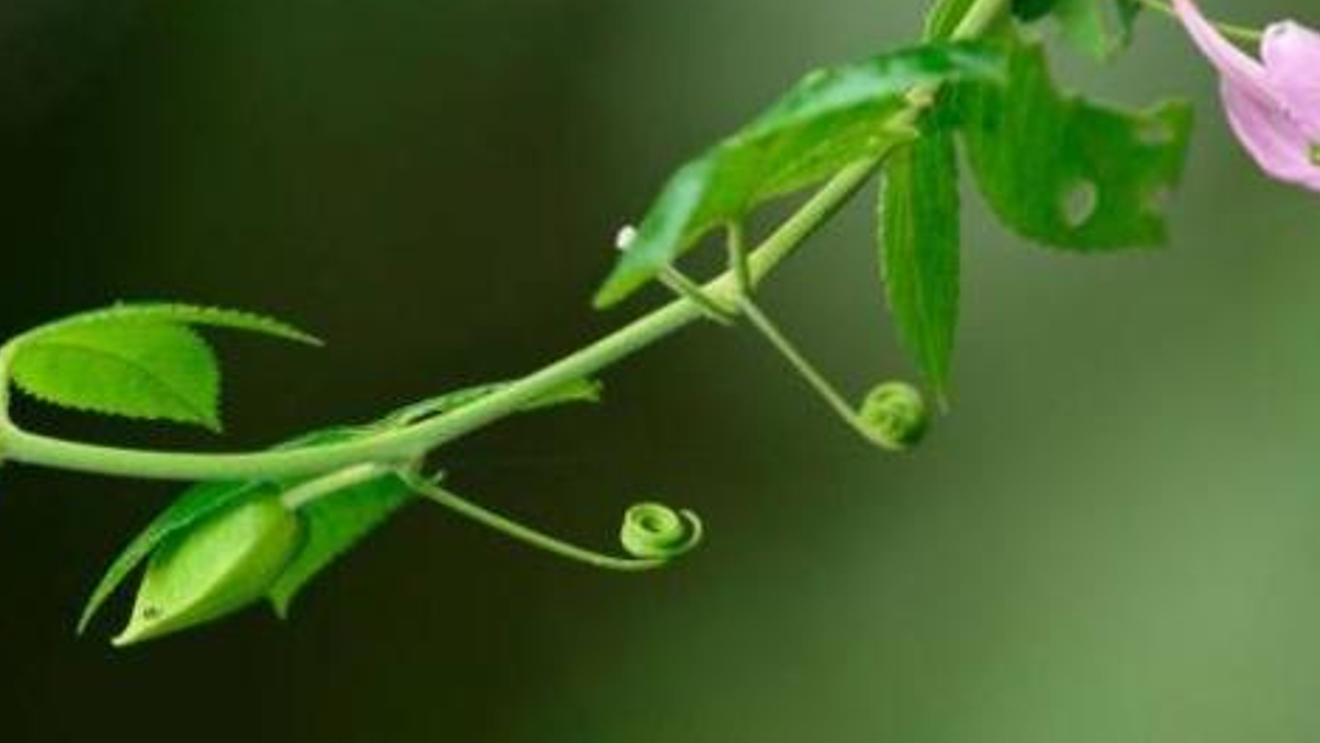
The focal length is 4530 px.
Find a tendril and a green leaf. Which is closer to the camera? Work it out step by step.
Tendril: pixel (637, 530), depth ≈ 46.0 cm
Green leaf: pixel (792, 150), depth ≈ 41.4 cm
Compare the depths: 41.4 < 46.0
Answer: green leaf
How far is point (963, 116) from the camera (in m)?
0.443
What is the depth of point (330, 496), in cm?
46.0
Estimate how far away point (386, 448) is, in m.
0.449
